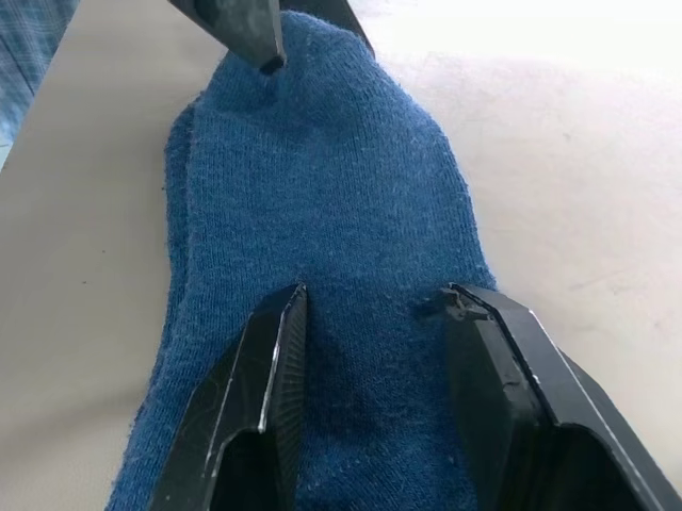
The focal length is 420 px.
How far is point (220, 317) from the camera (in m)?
0.09
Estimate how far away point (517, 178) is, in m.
0.14
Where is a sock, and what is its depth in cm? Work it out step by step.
Pixel: (311, 176)
Opposite edges: (171, 259), (493, 285)
Apparent size = sqrt((493 - 171)**2 + (285 - 259)**2) = 323 px
True size ~ 8.1 cm
Distance = focal length * true size / apparent size = 420 * 8.1 / 323 = 10.5 cm
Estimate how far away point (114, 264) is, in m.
0.11
